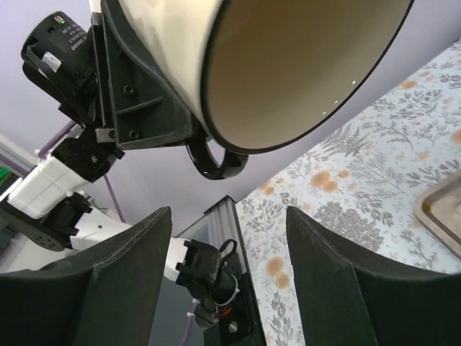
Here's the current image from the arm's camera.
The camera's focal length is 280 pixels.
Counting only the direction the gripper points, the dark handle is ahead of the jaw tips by 10 mm.
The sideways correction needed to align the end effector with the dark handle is 3 mm right.
